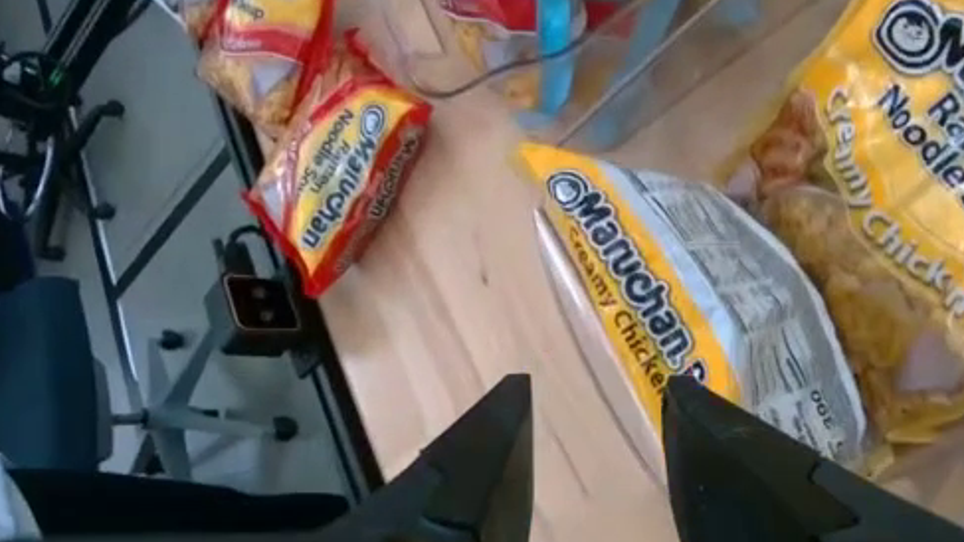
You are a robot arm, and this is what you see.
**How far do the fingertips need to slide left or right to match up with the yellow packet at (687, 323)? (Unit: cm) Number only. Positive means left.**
-2.9

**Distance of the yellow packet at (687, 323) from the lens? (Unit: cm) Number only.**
17.9

